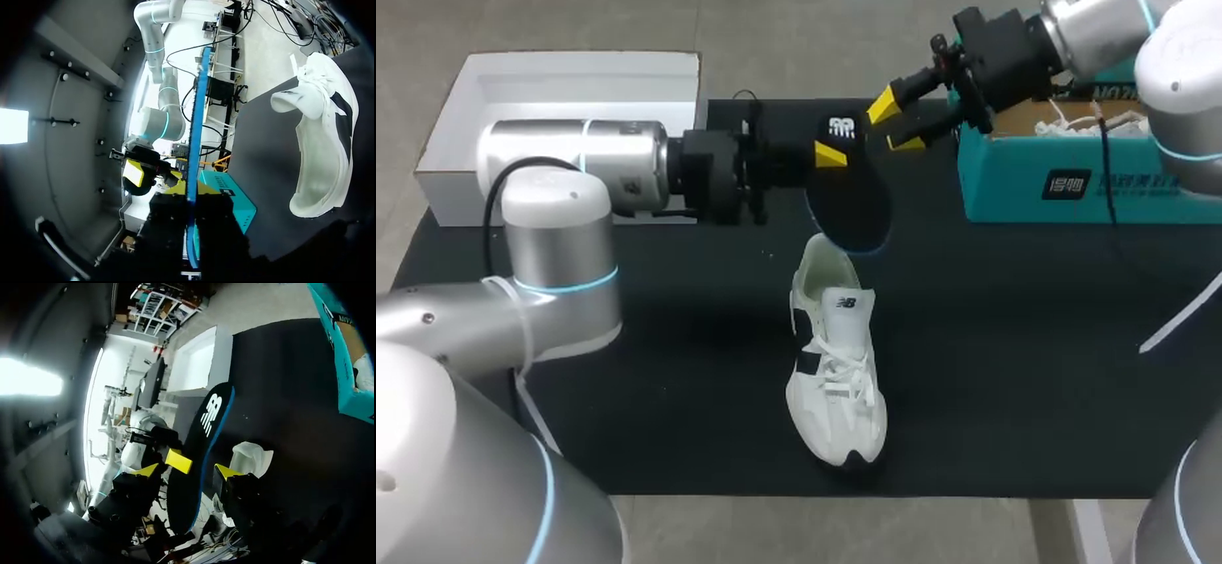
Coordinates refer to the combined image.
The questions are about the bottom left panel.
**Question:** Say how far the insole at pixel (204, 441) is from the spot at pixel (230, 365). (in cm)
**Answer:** 40.8 cm

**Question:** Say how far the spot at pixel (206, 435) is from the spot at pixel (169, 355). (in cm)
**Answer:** 414.4 cm

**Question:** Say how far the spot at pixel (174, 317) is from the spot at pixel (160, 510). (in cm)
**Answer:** 580.9 cm

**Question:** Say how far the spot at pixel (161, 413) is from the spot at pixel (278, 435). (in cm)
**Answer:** 314.4 cm

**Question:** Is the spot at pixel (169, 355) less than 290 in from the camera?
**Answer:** yes

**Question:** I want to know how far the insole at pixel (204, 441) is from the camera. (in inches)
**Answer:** 5.9 in

